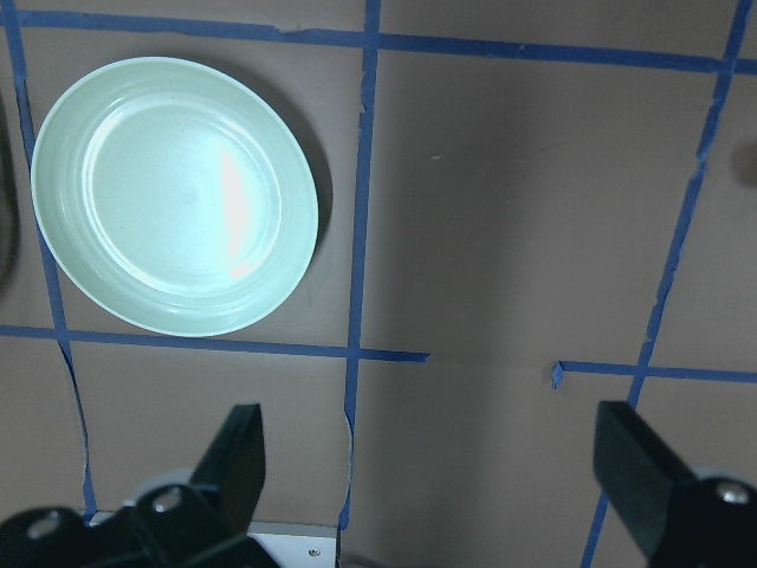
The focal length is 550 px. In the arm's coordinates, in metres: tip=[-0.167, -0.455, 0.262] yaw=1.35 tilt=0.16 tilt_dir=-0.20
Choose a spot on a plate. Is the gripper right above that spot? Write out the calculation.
Plate: pixel (174, 188)
Where the gripper would land: (409, 206)
Error right in the image ≈ -0.169 m
Error up in the image ≈ 0.016 m
Image right, in the arm's axes = (cos(yaw), sin(yaw)) = (cos(1.35), sin(1.35)) = (0.219, 0.976)
Image up, in the arm's axes = (-sin(yaw), cos(yaw)) = (-0.976, 0.219)
Move = error right * image right + error up * image up = -0.169 * (0.219, 0.976) + 0.016 * (-0.976, 0.219) = (-0.053, -0.161) m
New position = tip + move = (-0.167, -0.455) + (-0.053, -0.161) = (-0.220, -0.616) m
Distance to move = sqrt((-0.053)^2 + (-0.161)^2) = 0.169 m
Lined up (within 0.02 m)? 0.169 >= 0.02, so no
